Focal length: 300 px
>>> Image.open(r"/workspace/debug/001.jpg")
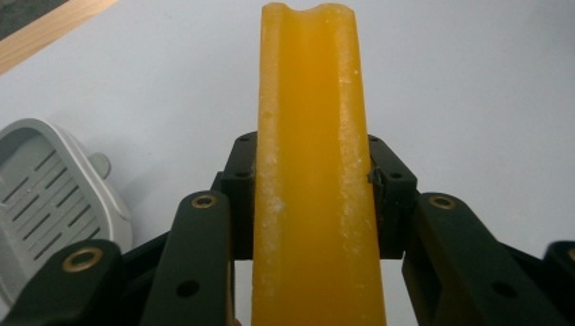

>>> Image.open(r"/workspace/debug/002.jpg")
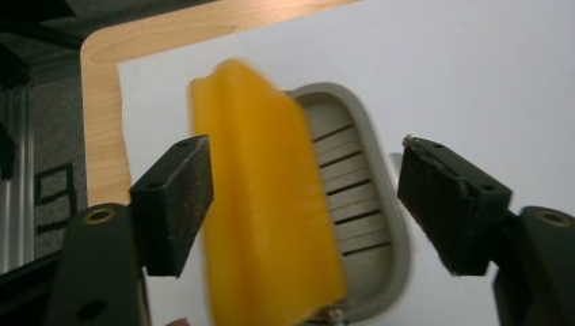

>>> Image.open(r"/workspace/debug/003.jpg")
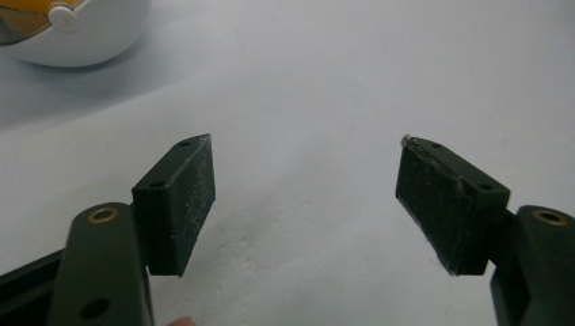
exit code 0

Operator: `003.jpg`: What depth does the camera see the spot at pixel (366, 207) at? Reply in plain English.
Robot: That's 15.6 centimeters.
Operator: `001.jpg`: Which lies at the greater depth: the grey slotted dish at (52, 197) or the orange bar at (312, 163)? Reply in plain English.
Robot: The grey slotted dish is further.
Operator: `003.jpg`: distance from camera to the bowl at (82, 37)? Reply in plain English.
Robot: That's 13.5 centimeters.
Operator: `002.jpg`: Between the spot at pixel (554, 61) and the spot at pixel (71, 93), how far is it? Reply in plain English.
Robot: Somewhere around 128.0 centimeters.
